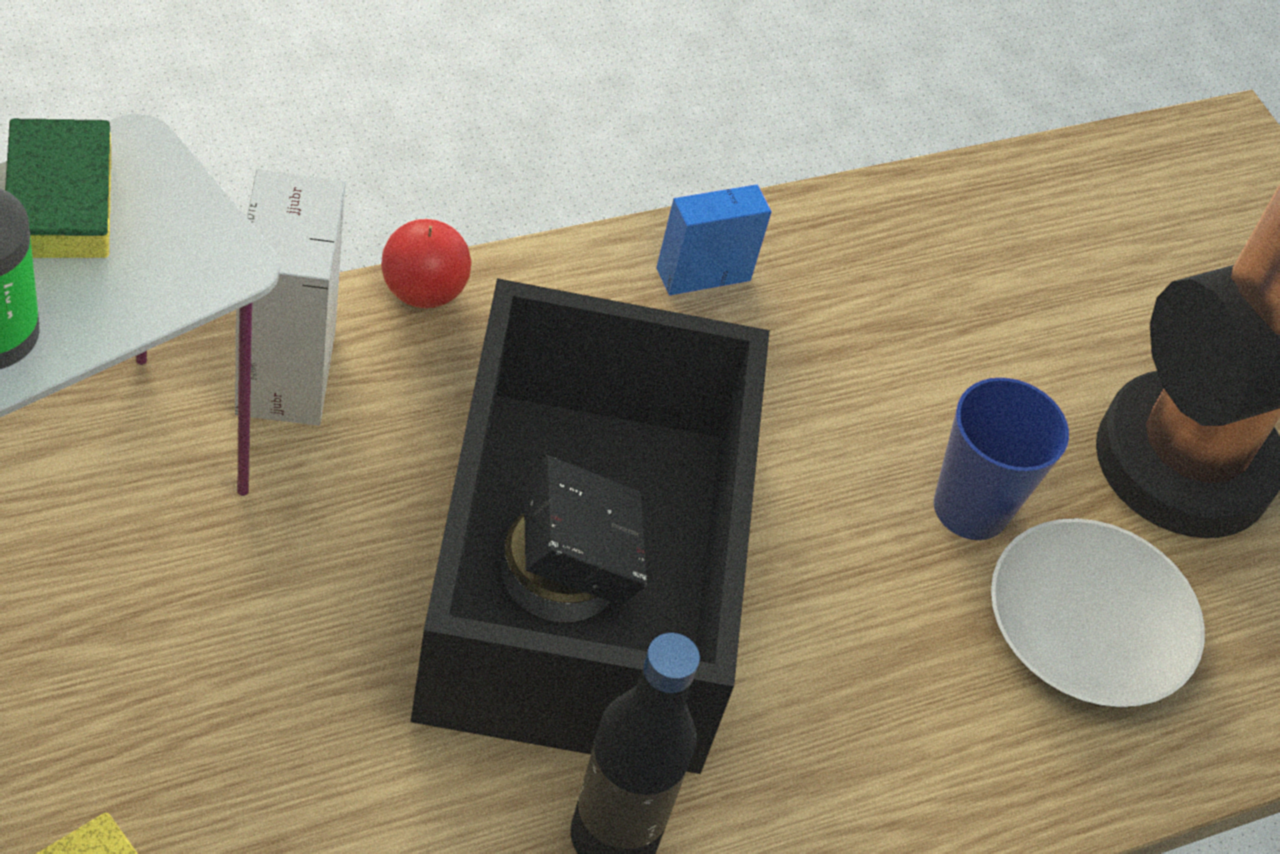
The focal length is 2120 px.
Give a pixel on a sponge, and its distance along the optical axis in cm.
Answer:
[62, 184], 131.5 cm

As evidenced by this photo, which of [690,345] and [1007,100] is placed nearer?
[690,345]

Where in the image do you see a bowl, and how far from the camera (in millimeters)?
[1098, 612], 1570 millimeters

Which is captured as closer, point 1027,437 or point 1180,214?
point 1027,437

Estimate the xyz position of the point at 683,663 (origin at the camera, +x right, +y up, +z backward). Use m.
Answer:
(0.025, -0.136, -1.221)

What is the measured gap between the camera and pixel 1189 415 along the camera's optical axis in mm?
1550

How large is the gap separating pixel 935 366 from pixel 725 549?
35.2 cm

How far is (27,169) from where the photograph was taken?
131.7 cm

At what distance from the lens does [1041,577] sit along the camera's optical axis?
5.173 ft

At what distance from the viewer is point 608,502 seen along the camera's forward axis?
146.7 cm

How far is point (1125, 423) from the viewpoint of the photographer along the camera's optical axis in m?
1.644

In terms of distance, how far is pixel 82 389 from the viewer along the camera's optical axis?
155.2 cm

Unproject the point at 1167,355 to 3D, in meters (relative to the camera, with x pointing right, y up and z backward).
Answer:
(0.387, 0.052, -1.556)

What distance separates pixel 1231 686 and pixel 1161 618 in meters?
0.070

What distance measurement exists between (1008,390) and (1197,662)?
0.238m

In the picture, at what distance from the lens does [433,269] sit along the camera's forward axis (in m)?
1.601

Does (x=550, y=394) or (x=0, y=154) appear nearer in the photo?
(x=550, y=394)

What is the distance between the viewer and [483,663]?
136.0 cm

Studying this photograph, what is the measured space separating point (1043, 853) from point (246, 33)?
6.698 ft
